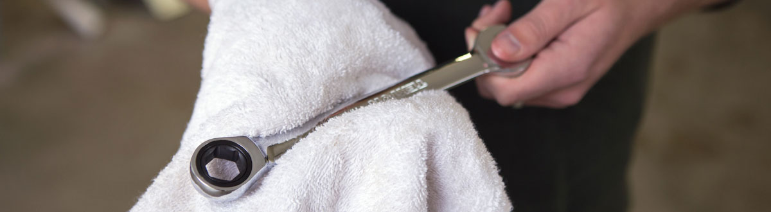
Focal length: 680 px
Tell me the distance between the camera and the ratchet ring head at (234, 154).
[1] 1758 millimetres [2] 1073 millimetres [3] 654 millimetres [4] 399 millimetres
[4] 399 millimetres

I'd like the distance from the camera to the spot at (381, 153).
[1] 411 millimetres [2] 243 millimetres
[1] 411 millimetres

Can you tell if the spot at (302, 70) is more than 200 millimetres away from the camera?
[1] No [2] Yes
[2] Yes

What's the z-distance of the spot at (477, 176) from the camera?
[1] 764 millimetres [2] 423 millimetres [3] 234 millimetres
[2] 423 millimetres

What's the depth to the spot at (301, 40)?
[1] 2909 millimetres [2] 1571 millimetres [3] 458 millimetres [4] 848 millimetres
[3] 458 millimetres

Between the ratchet ring head at (234, 154) and the spot at (381, 153), how far is it?
[1] 28 millimetres [2] 154 millimetres [3] 49 millimetres [4] 87 millimetres
[4] 87 millimetres

If you stretched a string from the spot at (477, 176) straight to the spot at (301, 40), how long would it be?
[1] 212 millimetres [2] 148 millimetres [3] 306 millimetres
[2] 148 millimetres

